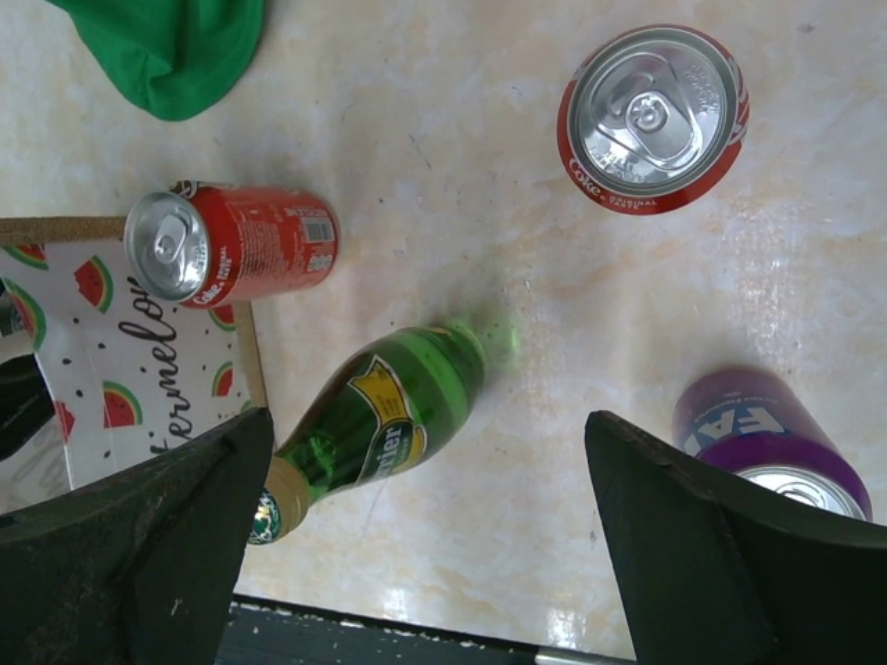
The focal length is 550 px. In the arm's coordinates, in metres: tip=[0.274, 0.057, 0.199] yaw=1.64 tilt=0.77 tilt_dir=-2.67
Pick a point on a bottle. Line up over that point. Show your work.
Bottle: pixel (398, 401)
Where the gripper would land: (544, 320)
Error right in the image ≈ -0.046 m
Error up in the image ≈ -0.025 m
Image right, in the arm's axes = (cos(yaw), sin(yaw)) = (cos(1.64), sin(1.64)) = (-0.069, 0.998)
Image up, in the arm's axes = (-sin(yaw), cos(yaw)) = (-0.998, -0.069)
Move = error right · image right + error up · image up = -0.046 · (-0.069, 0.998) + (-0.025) · (-0.998, -0.069) = (0.028, -0.044) m
New position = tip + move = (0.274, 0.057) + (0.028, -0.044) = (0.302, 0.013) m
Length of the move = √(0.028² + (-0.044)²) = 0.052 m
Lined up before the move (within 0.02 m)? 0.052 ≥ 0.02, so no
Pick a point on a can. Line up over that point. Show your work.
Can: pixel (654, 104)
Where the gripper would land: (544, 320)
Error right in the image ≈ 0.052 m
Error up in the image ≈ 0.092 m
Image right, in the arm's axes = (cos(yaw), sin(yaw)) = (cos(1.64), sin(1.64)) = (-0.069, 0.998)
Image up, in the arm's axes = (-sin(yaw), cos(yaw)) = (-0.998, -0.069)
Move = error right · image right + error up · image up = 0.052 · (-0.069, 0.998) + 0.092 · (-0.998, -0.069) = (-0.095, 0.046) m
New position = tip + move = (0.274, 0.057) + (-0.095, 0.046) = (0.179, 0.103) m
Length of the move = √((-0.095)² + 0.046²) = 0.106 m
Lined up before the move (within 0.02 m)? 0.106 ≥ 0.02, so no
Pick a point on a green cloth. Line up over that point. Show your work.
Green cloth: pixel (173, 54)
Where the gripper would land: (544, 320)
Error right in the image ≈ -0.239 m
Error up in the image ≈ 0.162 m
Image right, in the arm's axes = (cos(yaw), sin(yaw)) = (cos(1.64), sin(1.64)) = (-0.069, 0.998)
Image up, in the arm's axes = (-sin(yaw), cos(yaw)) = (-0.998, -0.069)
Move = error right · image right + error up · image up = -0.239 · (-0.069, 0.998) + 0.162 · (-0.998, -0.069) = (-0.145, -0.250) m
New position = tip + move = (0.274, 0.057) + (-0.145, -0.250) = (0.129, -0.193) m
Length of the move = √((-0.145)² + (-0.250)²) = 0.289 m
Lined up before the move (within 0.02 m)? 0.289 ≥ 0.02, so no
